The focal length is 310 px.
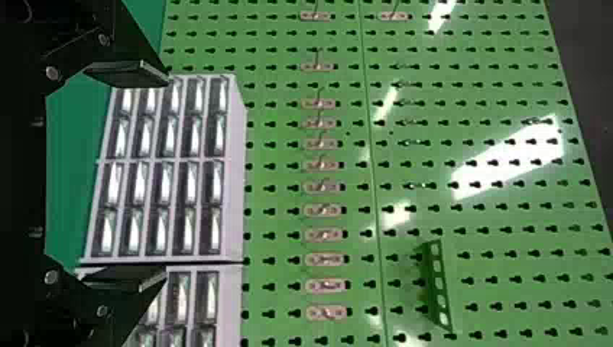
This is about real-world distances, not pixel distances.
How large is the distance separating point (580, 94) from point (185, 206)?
1.00 meters

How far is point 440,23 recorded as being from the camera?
790 millimetres

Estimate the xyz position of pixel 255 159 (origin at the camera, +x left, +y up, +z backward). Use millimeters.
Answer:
(115, 37, -682)

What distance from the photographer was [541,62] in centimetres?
76.5

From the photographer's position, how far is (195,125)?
53.3 centimetres

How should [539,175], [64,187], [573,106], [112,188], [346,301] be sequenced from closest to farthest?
1. [64,187]
2. [112,188]
3. [346,301]
4. [539,175]
5. [573,106]

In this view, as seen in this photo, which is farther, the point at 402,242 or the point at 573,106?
the point at 573,106

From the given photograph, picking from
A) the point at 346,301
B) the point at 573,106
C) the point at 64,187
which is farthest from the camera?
the point at 573,106

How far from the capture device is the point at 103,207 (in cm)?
49.7

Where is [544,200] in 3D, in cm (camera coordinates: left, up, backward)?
(-51.2, -5.1, -66.9)

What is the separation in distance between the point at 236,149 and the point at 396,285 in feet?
1.38

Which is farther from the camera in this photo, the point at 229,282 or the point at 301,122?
the point at 301,122

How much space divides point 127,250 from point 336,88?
53.3 centimetres

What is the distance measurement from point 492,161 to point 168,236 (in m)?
0.68

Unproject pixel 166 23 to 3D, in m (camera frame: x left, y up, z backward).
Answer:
(0.352, 0.382, -0.775)

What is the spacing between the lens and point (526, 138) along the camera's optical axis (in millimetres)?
710

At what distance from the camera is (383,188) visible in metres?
0.69

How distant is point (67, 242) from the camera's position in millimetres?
452

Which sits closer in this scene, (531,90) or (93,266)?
(93,266)

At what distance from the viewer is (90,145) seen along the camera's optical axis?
1.663 feet

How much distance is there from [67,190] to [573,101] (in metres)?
1.12

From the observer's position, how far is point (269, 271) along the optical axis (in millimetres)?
618

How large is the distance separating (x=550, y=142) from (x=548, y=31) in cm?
30.8
